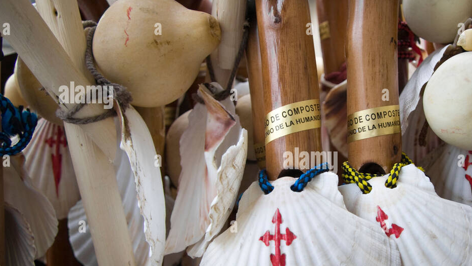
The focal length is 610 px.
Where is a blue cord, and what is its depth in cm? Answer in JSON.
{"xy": [298, 181], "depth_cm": 36.2}
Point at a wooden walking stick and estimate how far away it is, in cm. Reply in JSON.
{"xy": [286, 76], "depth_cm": 37.4}
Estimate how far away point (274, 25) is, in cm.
37.3
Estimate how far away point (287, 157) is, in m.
0.373
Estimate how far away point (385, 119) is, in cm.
38.2
